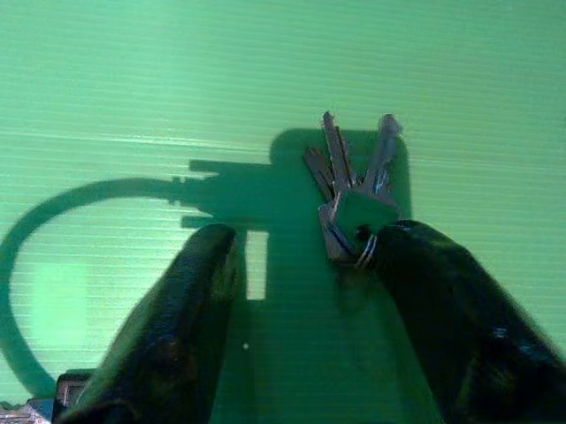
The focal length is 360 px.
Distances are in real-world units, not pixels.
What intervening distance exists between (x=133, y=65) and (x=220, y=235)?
0.223 ft

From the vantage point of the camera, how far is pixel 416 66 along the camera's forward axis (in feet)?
0.415

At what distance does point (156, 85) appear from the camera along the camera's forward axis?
11.8 cm

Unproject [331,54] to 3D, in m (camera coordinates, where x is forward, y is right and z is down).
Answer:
(0.125, 0.016, -0.056)

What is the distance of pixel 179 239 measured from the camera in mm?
110

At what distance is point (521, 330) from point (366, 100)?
8.6 cm

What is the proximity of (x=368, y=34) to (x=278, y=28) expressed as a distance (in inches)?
1.28

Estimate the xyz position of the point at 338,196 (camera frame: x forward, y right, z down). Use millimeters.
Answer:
(110, 17, -5)

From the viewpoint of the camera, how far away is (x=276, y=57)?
0.123m

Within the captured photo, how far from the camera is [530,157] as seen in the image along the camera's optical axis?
0.126m

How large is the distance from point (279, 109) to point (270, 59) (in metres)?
0.019

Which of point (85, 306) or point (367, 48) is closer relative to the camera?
point (85, 306)

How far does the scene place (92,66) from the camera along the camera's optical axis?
0.117 m

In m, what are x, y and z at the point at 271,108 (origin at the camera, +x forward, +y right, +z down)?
(0.120, -0.004, -0.035)

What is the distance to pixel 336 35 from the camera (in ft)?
0.415

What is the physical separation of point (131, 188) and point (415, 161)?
9.3 cm

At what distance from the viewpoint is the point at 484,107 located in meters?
0.127

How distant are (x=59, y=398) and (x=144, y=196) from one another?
58 millimetres

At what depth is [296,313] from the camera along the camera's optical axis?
107 mm

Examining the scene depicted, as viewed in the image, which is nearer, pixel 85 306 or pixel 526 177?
pixel 85 306

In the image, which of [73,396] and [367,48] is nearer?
[73,396]
